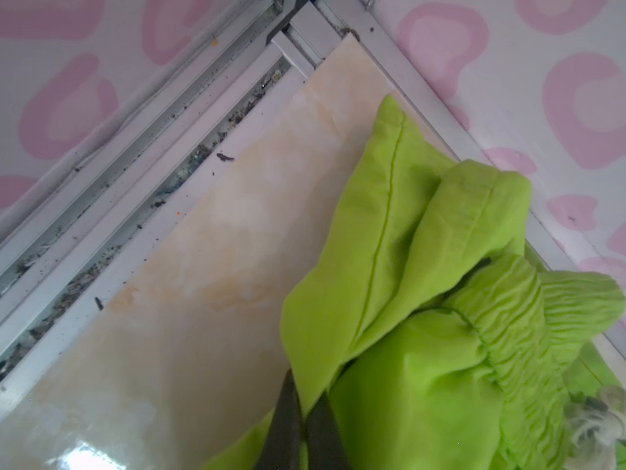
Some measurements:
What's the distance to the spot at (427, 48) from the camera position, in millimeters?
~182mm
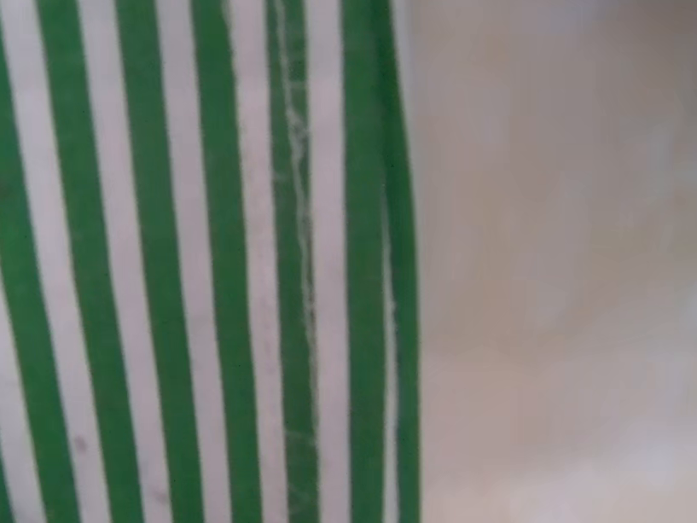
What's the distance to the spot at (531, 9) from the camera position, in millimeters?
~89mm
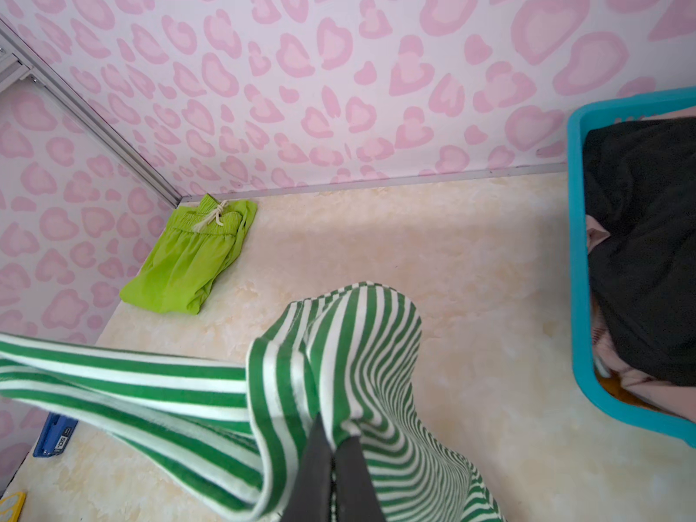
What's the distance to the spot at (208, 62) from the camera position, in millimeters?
~479mm
